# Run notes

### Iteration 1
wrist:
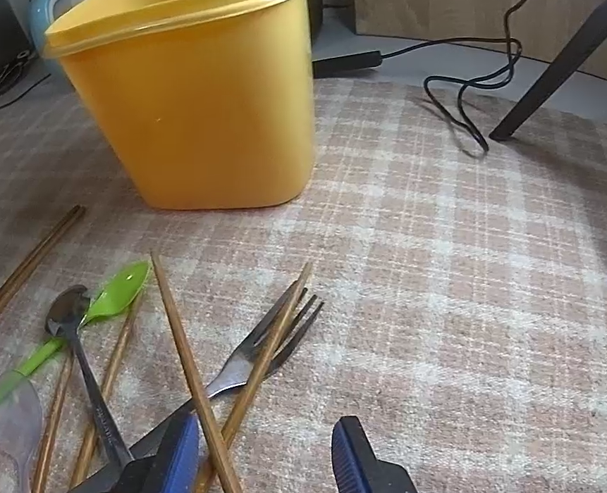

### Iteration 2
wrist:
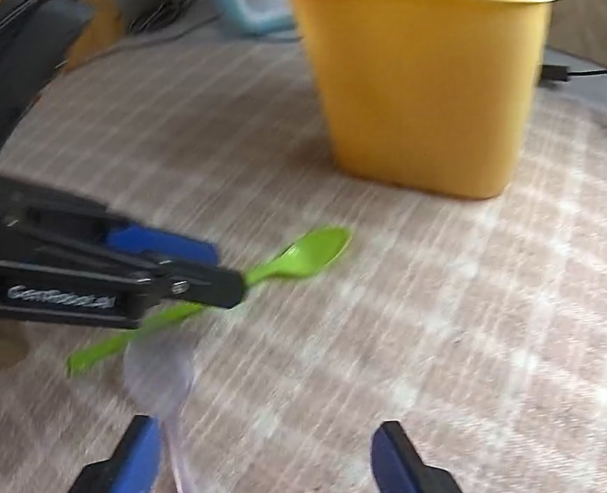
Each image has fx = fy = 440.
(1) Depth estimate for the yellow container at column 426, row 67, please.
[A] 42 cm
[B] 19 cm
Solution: B
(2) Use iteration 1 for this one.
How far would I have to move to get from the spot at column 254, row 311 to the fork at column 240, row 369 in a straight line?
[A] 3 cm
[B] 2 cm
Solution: A
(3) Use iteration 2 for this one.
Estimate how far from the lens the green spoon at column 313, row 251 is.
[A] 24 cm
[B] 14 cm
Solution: A
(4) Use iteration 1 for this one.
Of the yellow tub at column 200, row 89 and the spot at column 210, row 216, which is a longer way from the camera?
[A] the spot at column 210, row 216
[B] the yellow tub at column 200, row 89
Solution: A
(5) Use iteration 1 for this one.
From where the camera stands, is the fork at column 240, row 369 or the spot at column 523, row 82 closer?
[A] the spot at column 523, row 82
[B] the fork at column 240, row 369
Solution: B
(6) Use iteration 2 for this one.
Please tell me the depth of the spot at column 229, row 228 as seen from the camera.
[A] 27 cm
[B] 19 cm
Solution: A
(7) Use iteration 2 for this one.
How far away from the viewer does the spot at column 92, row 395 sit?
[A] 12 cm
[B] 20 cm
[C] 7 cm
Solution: B
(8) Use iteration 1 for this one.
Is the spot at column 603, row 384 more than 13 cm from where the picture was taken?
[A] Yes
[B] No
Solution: A
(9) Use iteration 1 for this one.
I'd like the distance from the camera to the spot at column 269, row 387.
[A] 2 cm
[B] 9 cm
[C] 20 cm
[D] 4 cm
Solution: C
